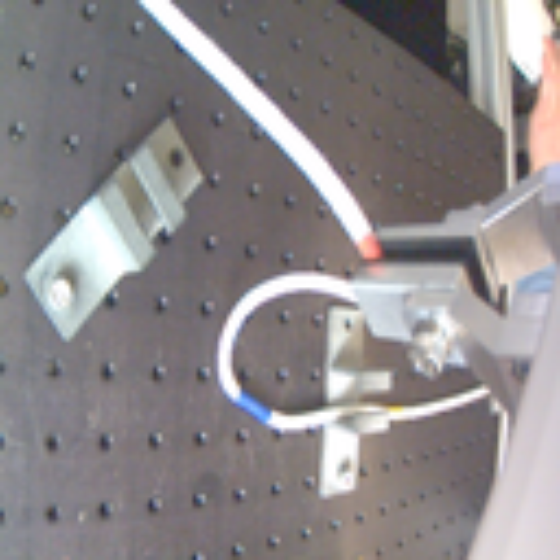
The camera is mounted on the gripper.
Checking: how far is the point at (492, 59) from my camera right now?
about 46.0 centimeters
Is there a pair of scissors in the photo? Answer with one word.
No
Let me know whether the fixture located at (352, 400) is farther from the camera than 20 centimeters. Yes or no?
yes
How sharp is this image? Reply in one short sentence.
The image is blurry and low in detail.
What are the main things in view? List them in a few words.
Perforated dark board, metal brackets, white cable, gripper
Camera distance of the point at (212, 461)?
about 23.0 centimeters
